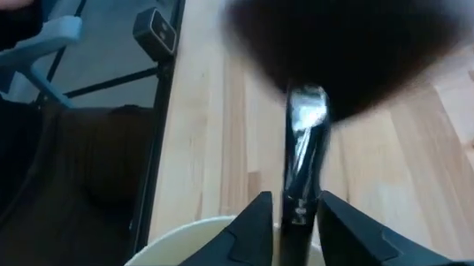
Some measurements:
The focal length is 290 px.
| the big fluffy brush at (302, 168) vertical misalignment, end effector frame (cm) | up by 2 |
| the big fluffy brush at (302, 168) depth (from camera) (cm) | 9 |
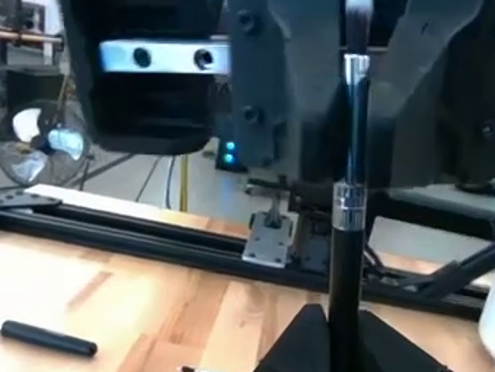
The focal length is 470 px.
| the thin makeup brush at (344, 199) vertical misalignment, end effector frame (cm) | up by 3 |
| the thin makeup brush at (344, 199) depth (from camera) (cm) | 9 |
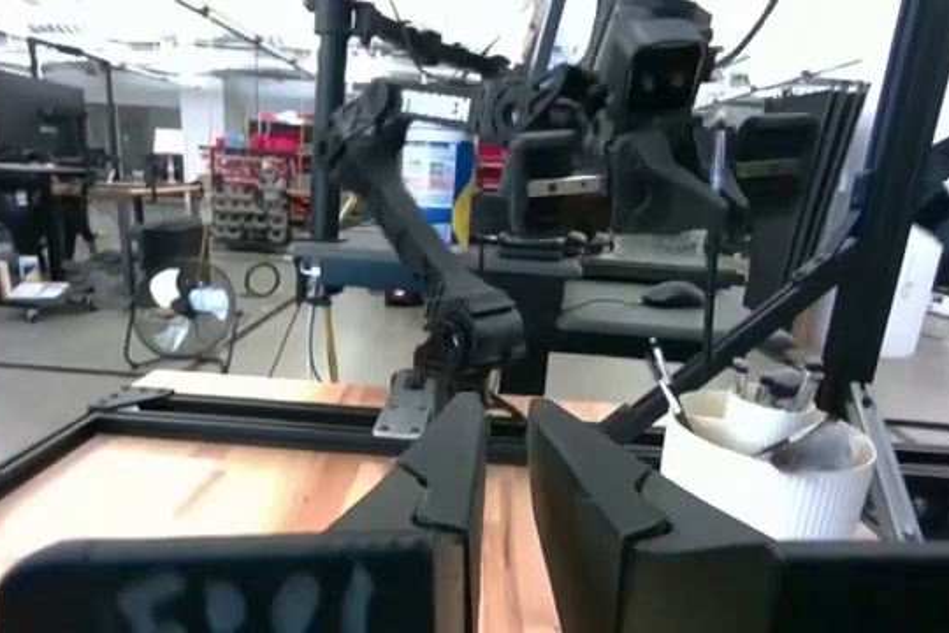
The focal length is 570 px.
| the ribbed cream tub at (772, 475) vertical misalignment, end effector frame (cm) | down by 17 |
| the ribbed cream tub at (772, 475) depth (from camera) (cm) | 38 |
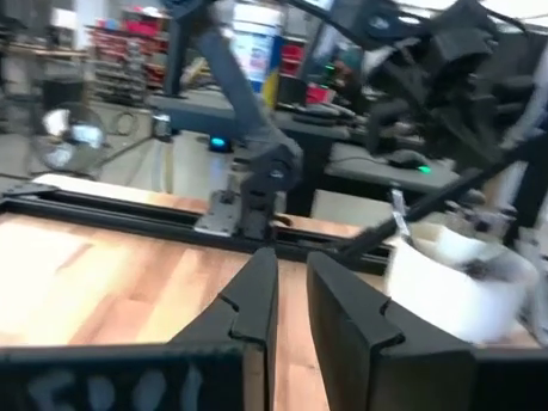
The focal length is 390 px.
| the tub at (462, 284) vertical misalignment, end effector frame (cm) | down by 16 |
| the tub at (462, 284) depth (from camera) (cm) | 39 |
